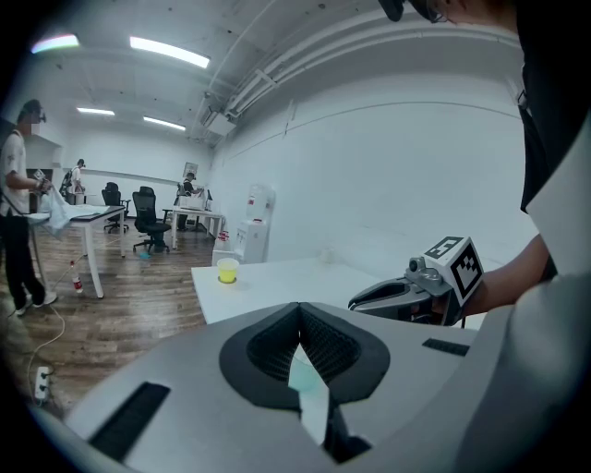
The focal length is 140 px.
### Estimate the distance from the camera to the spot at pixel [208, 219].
about 12.0 ft

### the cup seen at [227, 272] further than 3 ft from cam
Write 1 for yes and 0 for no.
0

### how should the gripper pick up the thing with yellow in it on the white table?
close gently around its sides and keep it upright so it doesn't get crushed or tipped.

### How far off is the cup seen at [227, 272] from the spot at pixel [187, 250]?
about 8.6 ft

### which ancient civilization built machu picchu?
machu picchu was built by the inca in the 15th century.

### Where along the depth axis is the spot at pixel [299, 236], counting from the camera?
about 4.5 ft

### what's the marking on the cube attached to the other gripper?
black and white square marker patterns

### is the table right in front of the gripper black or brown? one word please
white

